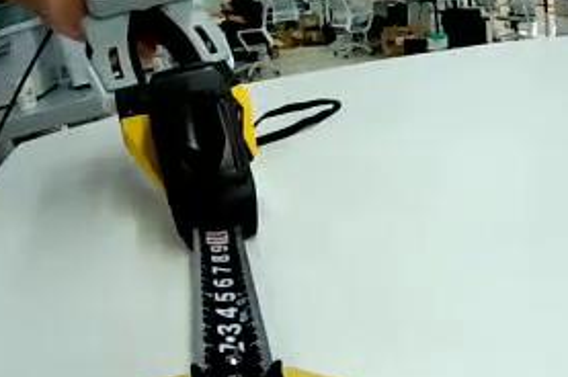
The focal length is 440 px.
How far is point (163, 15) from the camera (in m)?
0.293
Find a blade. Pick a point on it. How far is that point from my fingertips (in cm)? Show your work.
Where the fingertips would meet: pixel (252, 369), depth ≈ 12.5 cm
Blade: pixel (230, 349), depth ≈ 12.8 cm
Forward = object depth − fingertip depth = 12.8 − 12.5 = 0.3 cm
Right of the fingertips ≈ -0.7 cm
Down from the fingertips ≈ -0.6 cm
Straight-line distance = √(forward² + right² + down²) = √(0.3² + (-0.7)² + (-0.6)²) = 1.0 cm
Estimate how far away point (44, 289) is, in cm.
19.9
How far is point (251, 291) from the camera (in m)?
0.159
